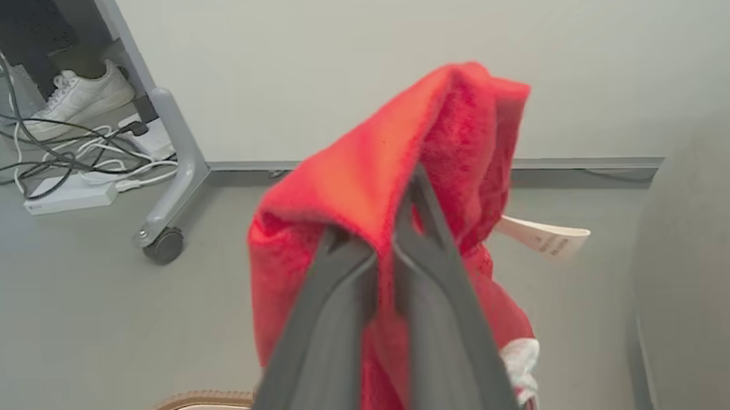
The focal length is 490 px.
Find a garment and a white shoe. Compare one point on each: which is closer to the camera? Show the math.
Garment: at (444, 126), depth: about 10.0 cm
White shoe: at (85, 99), depth: about 138.0 cm
Compare the depths: 10.0 < 138.0
Closer: garment
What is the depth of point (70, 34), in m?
1.338
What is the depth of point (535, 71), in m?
0.699
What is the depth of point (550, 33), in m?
0.665
